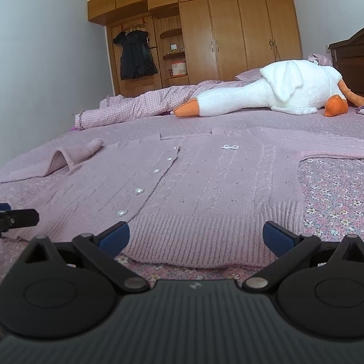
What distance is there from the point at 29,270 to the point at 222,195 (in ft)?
0.770

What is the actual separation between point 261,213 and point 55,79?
2919mm

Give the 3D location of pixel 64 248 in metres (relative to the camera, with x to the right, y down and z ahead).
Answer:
(-0.054, 0.030, 0.080)

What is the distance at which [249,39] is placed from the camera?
2229 mm

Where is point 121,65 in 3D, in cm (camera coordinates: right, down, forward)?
(-108.6, -202.0, 314.0)

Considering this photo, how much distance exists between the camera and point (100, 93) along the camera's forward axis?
310.7cm

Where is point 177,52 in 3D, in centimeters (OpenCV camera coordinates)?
(-10.1, -197.5, 275.6)

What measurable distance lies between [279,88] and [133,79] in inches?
126.96

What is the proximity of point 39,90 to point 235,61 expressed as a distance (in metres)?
2.554

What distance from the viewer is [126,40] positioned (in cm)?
289.9

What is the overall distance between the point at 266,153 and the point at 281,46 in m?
2.813

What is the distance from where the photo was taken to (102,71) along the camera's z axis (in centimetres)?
309.7

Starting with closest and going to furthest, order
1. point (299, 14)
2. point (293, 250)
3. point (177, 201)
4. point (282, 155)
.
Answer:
point (293, 250) → point (177, 201) → point (282, 155) → point (299, 14)

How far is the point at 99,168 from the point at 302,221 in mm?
403

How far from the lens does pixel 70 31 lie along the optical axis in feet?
7.067

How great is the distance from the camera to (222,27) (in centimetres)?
221.7

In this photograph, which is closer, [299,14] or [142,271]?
[142,271]

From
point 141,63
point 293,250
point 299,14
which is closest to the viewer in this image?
point 293,250

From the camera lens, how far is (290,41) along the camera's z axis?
2102 millimetres

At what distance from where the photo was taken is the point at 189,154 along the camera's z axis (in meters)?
0.427

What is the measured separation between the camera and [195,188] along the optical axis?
29.4 cm

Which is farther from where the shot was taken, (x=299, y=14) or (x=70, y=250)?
(x=299, y=14)

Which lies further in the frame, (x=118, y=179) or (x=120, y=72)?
(x=120, y=72)
